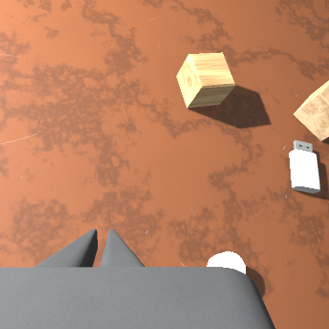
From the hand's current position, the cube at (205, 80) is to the right.
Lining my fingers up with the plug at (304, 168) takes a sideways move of 13.1 centimetres to the right.
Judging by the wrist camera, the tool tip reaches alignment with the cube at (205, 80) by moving up.
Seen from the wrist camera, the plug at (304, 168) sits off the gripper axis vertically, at 0.2 centimetres up.
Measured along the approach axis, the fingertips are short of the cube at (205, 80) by 9.2 centimetres.
